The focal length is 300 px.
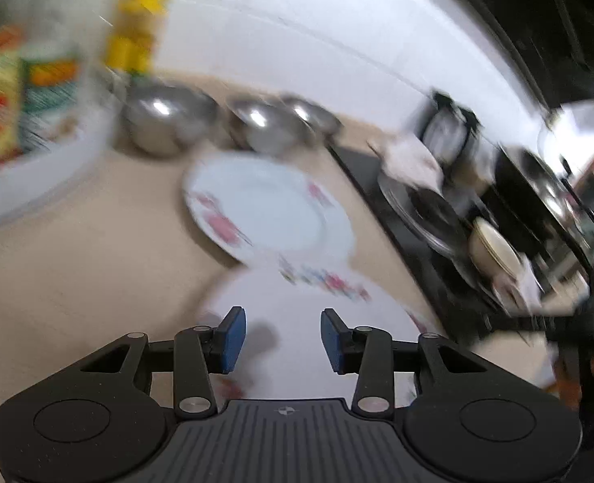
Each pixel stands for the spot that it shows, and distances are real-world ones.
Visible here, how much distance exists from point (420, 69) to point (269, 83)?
331 millimetres

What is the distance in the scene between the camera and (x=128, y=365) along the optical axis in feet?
0.23

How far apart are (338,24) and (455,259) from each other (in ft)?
1.38

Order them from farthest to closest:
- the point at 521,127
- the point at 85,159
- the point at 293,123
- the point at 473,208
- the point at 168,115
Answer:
the point at 521,127
the point at 473,208
the point at 293,123
the point at 168,115
the point at 85,159

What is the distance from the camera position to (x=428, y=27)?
464 mm

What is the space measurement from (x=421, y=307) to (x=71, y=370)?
325 mm

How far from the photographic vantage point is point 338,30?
42.6 cm

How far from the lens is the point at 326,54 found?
45.7 centimetres

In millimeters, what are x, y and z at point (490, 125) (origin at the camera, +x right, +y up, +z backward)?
(605, 366, -775)

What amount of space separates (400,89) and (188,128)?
493 mm

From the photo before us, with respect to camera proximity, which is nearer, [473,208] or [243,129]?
[243,129]

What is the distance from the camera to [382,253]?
35.4cm

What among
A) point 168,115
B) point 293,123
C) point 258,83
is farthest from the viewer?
point 258,83

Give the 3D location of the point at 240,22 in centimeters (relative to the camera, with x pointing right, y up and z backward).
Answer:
(-8.1, 32.2, -36.4)

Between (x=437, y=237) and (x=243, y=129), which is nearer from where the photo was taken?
(x=243, y=129)

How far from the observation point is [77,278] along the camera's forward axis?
0.18 metres

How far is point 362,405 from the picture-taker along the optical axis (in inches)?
2.48

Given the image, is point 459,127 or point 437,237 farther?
point 459,127

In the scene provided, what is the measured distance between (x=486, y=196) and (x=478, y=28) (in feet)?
1.47

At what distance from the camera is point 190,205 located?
252 millimetres

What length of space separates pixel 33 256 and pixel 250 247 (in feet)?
0.59

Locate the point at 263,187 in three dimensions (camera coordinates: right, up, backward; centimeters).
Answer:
(-3.6, 5.8, -32.9)

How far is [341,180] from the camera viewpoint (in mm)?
443
